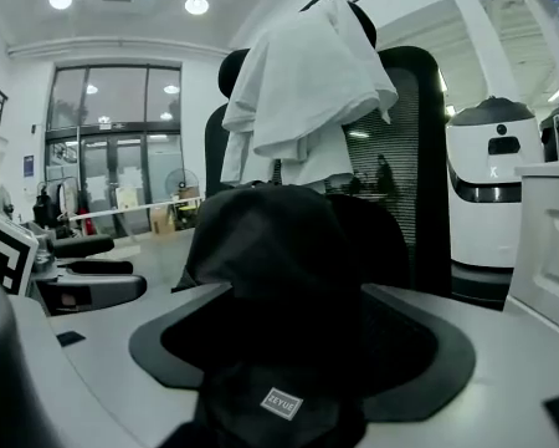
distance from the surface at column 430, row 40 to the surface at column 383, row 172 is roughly 3271 mm
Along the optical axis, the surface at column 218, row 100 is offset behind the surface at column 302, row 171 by 3624 mm.
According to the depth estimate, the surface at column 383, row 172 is 233 mm from the camera.
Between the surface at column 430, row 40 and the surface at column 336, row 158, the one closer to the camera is the surface at column 336, row 158.
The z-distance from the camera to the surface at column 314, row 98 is 190 mm.
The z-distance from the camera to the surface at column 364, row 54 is 167 mm.
